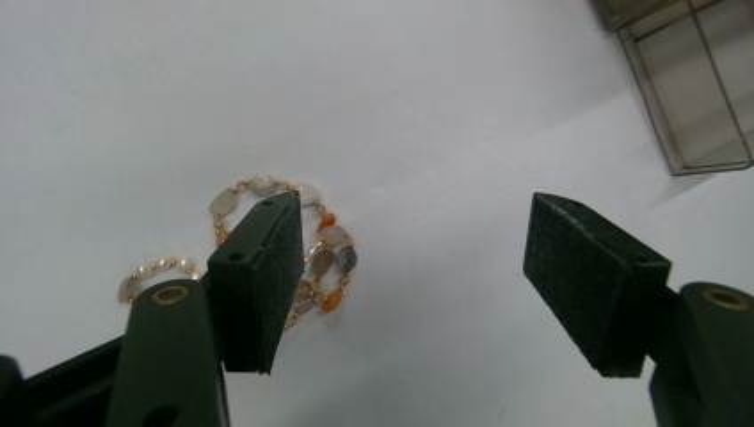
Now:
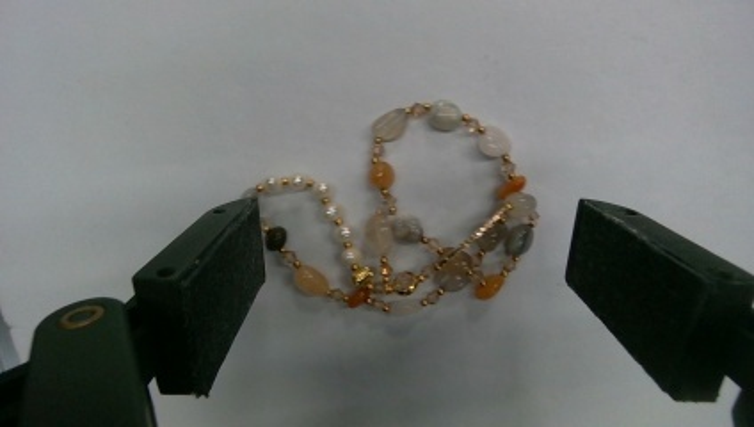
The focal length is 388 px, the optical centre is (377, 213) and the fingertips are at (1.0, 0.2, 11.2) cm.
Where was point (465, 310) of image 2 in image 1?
[322, 323]
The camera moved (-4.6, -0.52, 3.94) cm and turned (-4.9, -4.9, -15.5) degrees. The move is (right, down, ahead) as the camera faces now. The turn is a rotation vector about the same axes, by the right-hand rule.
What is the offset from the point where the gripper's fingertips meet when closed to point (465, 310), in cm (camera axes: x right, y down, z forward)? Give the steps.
In image 1: (322, 323)
Lens distortion: small
With the camera's turn undone = (322, 323) rotated by (4.9, 4.9, 15.5) degrees = (334, 274)
Parallax in x = 334 − 465 = -131 px
Pixels from centre = 334 − 377 = -43 px
Depth = (focal length × move right − pixels from centre × move ahead) ÷ parallax = (388 × (-4.6) − (-43) × 3.94) ÷ (-131) = (-1784.8 − (-169.42)) ÷ (-131) = -1615.38 ÷ (-131) = 12.3 cm
Right of the camera = (x − centre x) × depth ÷ focal length = (465 − 377) × 12.3 ÷ 388 = 2.8 cm
Down from the camera = (y − centre y) × depth ÷ focal length = (310 − 213) × 12.3 ÷ 388 = 3.1 cm
Offset = (right, down, depth) − fingertips = (2.8, 3.1, 12.3) − (1.0, 0.2, 11.2) = (1.8, 2.9, 1.1) cm
Would the fingertips close on that exact spot? no
